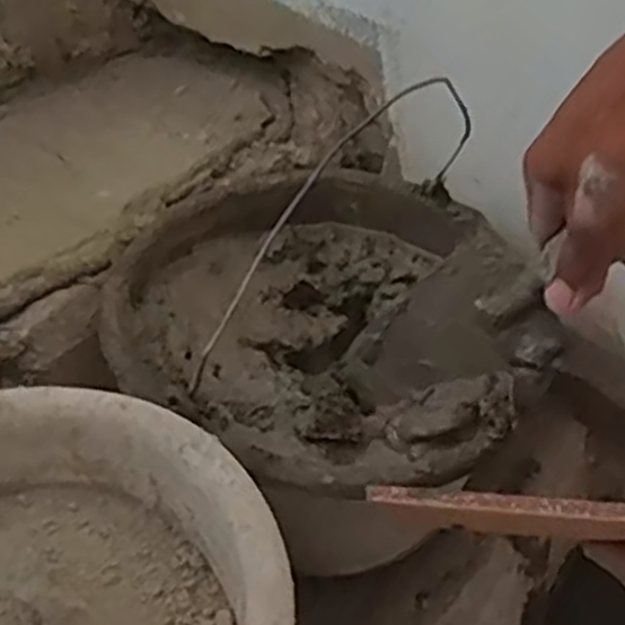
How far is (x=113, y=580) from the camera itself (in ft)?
1.436

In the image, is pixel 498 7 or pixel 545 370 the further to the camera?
pixel 498 7

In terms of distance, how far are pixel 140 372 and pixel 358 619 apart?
0.236 meters

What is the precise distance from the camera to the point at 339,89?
2.438 ft

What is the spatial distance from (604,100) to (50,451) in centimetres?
32.9

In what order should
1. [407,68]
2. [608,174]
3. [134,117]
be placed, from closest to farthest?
[608,174] → [407,68] → [134,117]

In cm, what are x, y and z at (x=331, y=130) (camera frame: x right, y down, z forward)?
(1.6, -15.3, 73.8)

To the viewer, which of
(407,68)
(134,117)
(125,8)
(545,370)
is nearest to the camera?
(545,370)

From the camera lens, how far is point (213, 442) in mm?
433

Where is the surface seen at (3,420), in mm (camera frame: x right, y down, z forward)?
(-158, 56, 464)

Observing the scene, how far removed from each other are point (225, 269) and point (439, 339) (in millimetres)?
174

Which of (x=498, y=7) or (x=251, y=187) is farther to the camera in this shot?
(x=251, y=187)

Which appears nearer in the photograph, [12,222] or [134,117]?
[12,222]

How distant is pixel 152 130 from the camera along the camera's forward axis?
2.370 feet

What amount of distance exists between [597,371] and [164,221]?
354 millimetres

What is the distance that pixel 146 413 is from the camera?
0.450 metres

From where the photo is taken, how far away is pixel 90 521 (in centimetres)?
47.1

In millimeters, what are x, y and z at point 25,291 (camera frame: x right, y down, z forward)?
(-186, -14, 585)

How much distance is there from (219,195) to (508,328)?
0.252 metres

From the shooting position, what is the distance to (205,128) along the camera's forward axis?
0.712m

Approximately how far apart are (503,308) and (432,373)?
6.6 centimetres

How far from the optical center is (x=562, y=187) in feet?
1.253

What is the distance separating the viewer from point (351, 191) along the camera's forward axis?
0.658 meters
